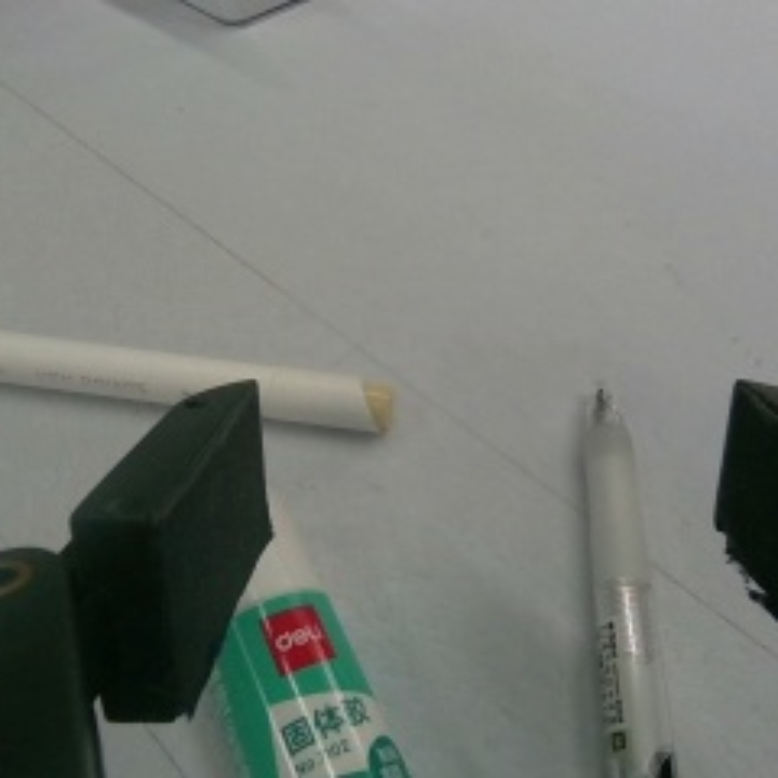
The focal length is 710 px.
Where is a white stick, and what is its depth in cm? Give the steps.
Pixel: (102, 364)
Opposite edges: (100, 397), (107, 345)
Span in pixels = sqrt((107 - 100)^2 + (397 - 345)^2) = 52 px
Actual span: about 1.3 cm
Distance = focal length * actual span / span in pixels = 710 * 1.3 / 52 = 17.8 cm
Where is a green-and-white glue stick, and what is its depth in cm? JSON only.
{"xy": [303, 682], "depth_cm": 11.1}
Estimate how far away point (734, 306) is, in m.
0.203
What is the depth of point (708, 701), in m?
0.136
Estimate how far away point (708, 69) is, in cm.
28.7
